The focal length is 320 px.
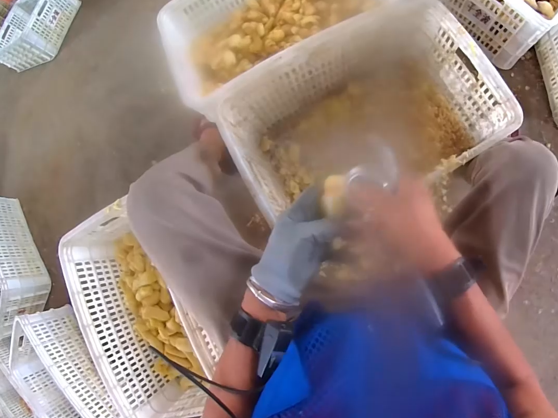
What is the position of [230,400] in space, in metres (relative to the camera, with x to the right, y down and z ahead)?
(-0.073, 0.219, 0.329)

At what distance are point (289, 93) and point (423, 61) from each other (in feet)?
1.200

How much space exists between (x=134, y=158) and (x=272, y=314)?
2.611 feet

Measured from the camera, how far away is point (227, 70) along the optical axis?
2.454ft

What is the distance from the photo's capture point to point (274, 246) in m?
0.361

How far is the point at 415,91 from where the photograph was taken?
2.524 ft

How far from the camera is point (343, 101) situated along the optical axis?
2.643 feet

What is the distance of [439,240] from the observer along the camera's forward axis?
1.023 ft

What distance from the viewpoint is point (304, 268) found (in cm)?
36.1

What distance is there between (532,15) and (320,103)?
60.0cm

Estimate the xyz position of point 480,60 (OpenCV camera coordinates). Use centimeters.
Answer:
(37.0, -30.3, 48.5)

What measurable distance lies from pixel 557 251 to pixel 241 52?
104.2 centimetres

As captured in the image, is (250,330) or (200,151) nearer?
(250,330)

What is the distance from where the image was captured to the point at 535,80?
70.0 centimetres

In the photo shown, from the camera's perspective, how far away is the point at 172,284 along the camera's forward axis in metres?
0.439

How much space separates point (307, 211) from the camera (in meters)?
0.394

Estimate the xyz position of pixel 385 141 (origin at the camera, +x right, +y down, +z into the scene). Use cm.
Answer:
(28.0, -18.6, 81.6)

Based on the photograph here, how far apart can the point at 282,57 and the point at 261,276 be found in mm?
421

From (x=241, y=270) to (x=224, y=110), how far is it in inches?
12.97
